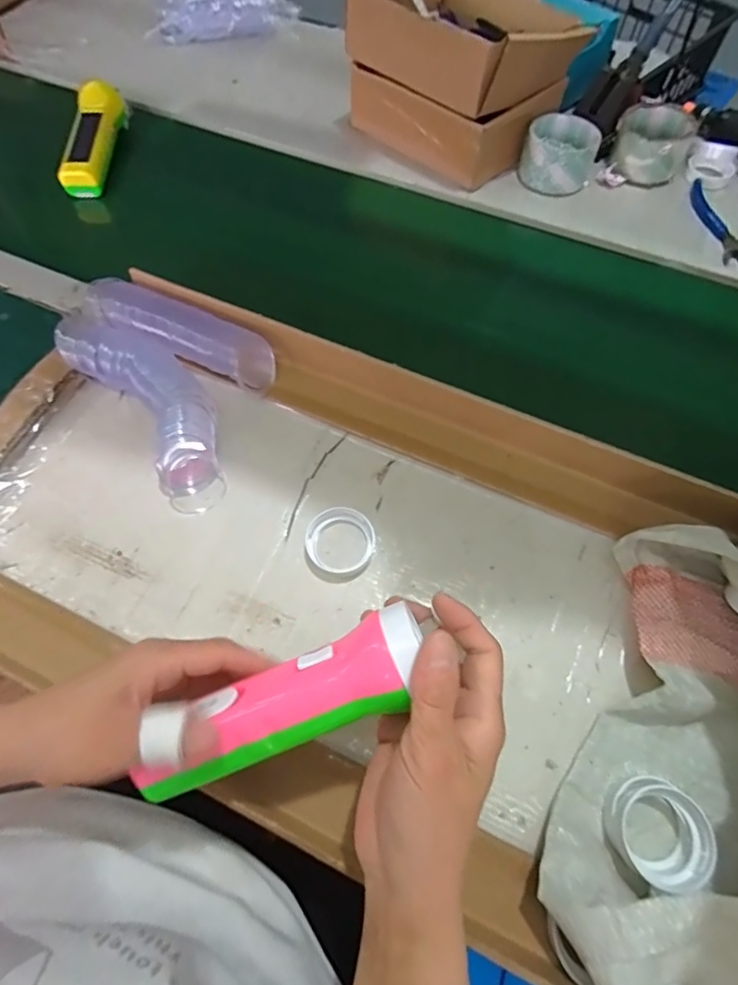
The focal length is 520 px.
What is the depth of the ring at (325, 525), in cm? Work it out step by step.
Endpoints: (304, 541), (375, 541)
Actual size ~ 5.7 cm
Apparent size = 375 - 304 = 71 px
Depth = focal length * actual size / apparent size = 520 * 5.7 / 71 = 41.7 cm
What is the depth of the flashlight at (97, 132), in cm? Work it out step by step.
Endpoints: (108, 83), (78, 199)
Actual size ~ 14.4 cm
Apparent size = sqrt((108 - 78)**2 + (199 - 83)**2) = 120 px
Depth = focal length * actual size / apparent size = 520 * 14.4 / 120 = 62.4 cm
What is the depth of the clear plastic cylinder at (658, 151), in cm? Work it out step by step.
Endpoints: (614, 143), (692, 143)
Actual size ~ 9.6 cm
Apparent size = 692 - 614 = 78 px
Depth = focal length * actual size / apparent size = 520 * 9.6 / 78 = 64.0 cm
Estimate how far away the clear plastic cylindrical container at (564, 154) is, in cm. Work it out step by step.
Endpoints: (571, 113), (544, 195)
Actual size ~ 10.4 cm
Apparent size = sqrt((571 - 544)**2 + (195 - 113)**2) = 86 px
Depth = focal length * actual size / apparent size = 520 * 10.4 / 86 = 62.9 cm
